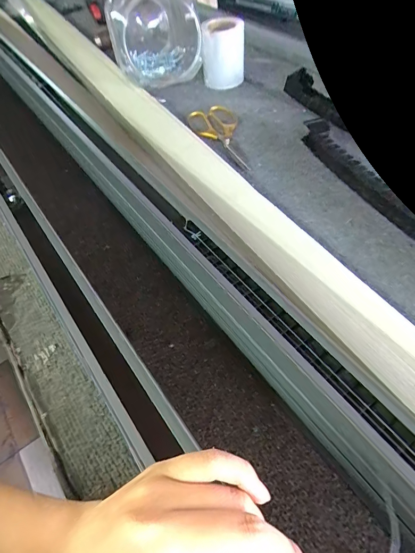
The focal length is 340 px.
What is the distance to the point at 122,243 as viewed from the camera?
479 mm

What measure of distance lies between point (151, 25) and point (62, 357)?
0.756 metres

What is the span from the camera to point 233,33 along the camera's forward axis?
68.0cm

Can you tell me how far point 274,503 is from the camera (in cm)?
28.5

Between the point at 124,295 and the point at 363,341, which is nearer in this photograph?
the point at 363,341

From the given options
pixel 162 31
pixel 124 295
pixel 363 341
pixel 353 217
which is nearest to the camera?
pixel 363 341

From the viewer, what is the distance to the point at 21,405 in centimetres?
159.7

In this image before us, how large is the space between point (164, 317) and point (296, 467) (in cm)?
20.2

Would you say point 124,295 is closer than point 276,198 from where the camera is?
Yes

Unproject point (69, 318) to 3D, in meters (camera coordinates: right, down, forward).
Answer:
(-0.165, 0.050, 0.413)

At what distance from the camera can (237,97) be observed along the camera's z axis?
28.45 inches

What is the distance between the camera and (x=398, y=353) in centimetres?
31.8

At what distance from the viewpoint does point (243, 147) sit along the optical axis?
1.964ft

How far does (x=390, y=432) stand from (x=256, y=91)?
2.213ft

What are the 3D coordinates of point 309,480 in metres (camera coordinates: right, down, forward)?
(0.087, 0.175, 0.295)

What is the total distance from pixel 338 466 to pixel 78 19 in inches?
55.58

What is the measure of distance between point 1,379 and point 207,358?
5.272ft

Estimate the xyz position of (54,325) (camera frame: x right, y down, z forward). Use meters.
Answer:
(-0.181, 0.058, 0.406)

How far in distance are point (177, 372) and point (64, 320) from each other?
15.6 centimetres

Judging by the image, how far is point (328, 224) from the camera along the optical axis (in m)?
0.477

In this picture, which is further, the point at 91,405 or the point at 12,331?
the point at 12,331

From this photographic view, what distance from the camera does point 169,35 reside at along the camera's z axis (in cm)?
80.5

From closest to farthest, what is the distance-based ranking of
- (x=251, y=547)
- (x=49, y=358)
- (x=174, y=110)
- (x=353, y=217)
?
(x=251, y=547) < (x=49, y=358) < (x=353, y=217) < (x=174, y=110)
